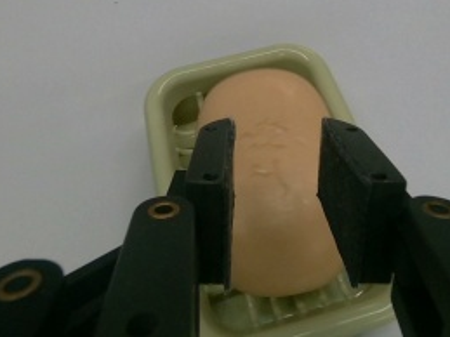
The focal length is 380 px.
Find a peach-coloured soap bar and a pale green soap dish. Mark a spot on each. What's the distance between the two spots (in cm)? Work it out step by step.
Peach-coloured soap bar: at (285, 257), depth ≈ 13.1 cm
Pale green soap dish: at (339, 310), depth ≈ 13.2 cm
Difference in the image plane ≈ 2.7 cm
Depth difference = 13.2 - 13.1 = 0.1 cm
Distance = sqrt(difference in the image plane^2 + depth difference^2) = sqrt(2.7^2 + 0.1^2) = 2.7 cm
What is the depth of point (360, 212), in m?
0.075
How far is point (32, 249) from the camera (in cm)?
17.1
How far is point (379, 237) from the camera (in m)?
0.074
